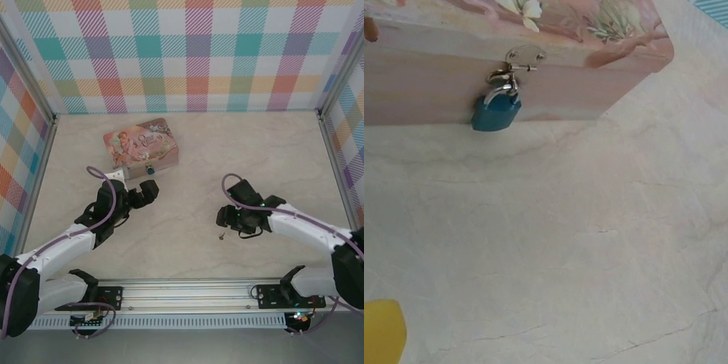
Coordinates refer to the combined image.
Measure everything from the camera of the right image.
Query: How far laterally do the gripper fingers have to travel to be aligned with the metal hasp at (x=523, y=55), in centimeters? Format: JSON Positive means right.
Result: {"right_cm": -3.0}
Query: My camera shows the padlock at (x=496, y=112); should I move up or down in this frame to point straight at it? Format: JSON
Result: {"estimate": "up"}
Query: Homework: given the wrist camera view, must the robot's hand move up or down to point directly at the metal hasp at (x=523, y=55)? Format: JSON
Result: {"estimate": "up"}
